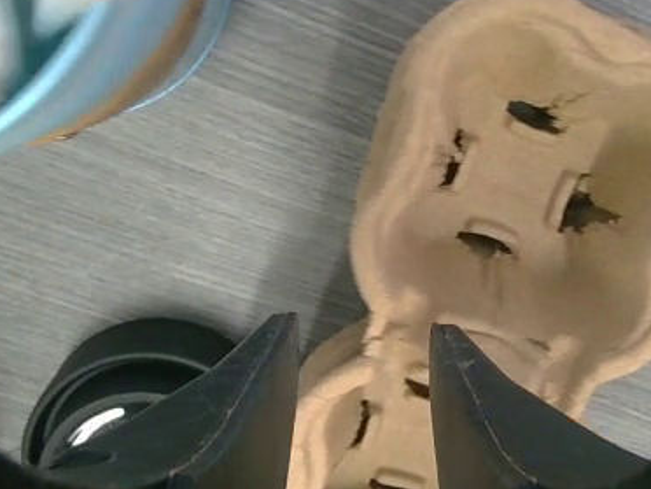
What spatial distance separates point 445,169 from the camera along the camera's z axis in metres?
0.226

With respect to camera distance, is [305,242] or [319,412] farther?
[305,242]

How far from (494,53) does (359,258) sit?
0.071 m

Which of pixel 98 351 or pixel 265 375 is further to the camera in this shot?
pixel 98 351

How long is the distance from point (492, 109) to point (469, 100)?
1.3 centimetres

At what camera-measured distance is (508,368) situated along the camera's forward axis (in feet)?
0.650

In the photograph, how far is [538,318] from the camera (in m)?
0.209

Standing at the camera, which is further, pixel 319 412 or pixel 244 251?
pixel 244 251

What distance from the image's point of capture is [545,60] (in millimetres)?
195

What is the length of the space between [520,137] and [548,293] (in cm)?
5.3

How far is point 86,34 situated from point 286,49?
0.517 feet

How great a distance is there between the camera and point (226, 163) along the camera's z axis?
256mm

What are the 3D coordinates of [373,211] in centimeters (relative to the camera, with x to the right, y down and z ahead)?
(1.4, -0.9, 19.3)

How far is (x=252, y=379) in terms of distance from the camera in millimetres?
104

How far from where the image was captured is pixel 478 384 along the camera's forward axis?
0.101m

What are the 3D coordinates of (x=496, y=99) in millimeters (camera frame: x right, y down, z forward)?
(56, -47, 221)

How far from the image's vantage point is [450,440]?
0.334 feet

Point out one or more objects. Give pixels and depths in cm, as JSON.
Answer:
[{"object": "carrier", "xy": [580, 165], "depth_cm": 22.8}]
